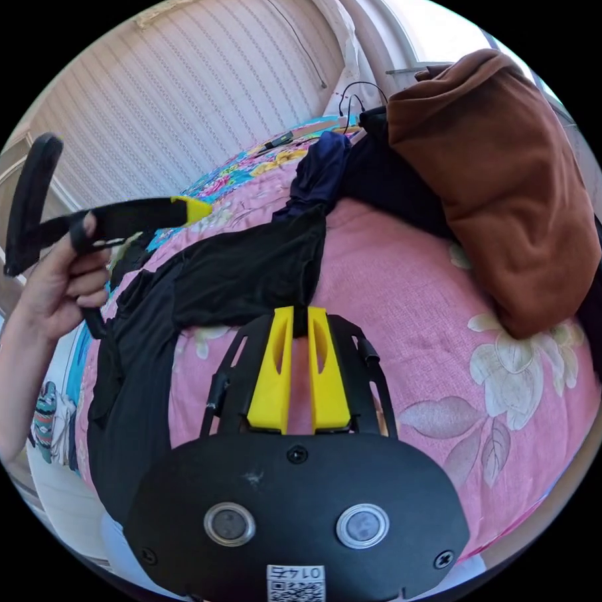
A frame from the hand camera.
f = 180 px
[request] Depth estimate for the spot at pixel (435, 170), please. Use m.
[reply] About 0.115 m.
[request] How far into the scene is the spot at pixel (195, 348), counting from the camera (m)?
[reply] Around 0.202 m.
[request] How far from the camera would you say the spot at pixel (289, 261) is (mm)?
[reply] 215 mm from the camera.
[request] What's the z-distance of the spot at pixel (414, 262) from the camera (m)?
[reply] The depth is 0.163 m.
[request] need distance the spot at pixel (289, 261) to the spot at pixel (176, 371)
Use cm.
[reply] About 20.1 cm apart.
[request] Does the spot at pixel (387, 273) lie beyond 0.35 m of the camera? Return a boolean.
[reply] False
